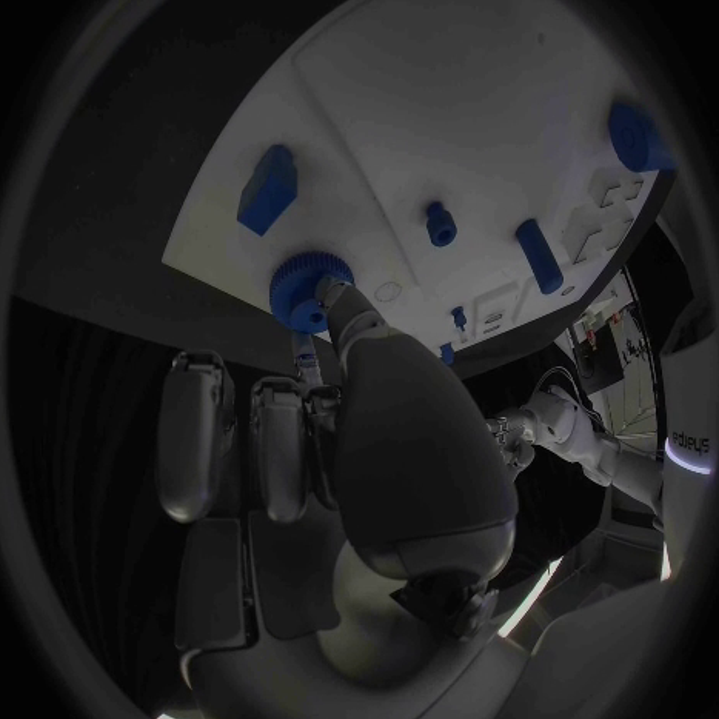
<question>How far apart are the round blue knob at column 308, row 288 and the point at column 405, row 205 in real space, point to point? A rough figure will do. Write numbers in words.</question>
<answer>Seven centimetres</answer>
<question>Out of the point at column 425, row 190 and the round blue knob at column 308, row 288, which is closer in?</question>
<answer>The point at column 425, row 190</answer>
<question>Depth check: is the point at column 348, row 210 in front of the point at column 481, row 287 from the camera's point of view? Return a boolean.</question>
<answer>True</answer>
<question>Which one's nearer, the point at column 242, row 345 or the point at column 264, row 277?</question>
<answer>The point at column 264, row 277</answer>
